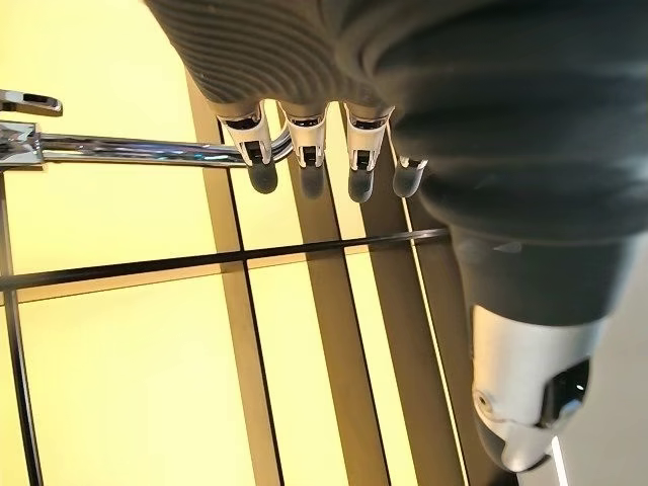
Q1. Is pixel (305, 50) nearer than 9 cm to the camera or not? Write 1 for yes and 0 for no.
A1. 1

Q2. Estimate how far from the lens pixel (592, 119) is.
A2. 4.5 cm

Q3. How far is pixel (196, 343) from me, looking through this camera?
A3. 53.5 cm

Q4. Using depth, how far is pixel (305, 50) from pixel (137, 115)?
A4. 63.5 cm

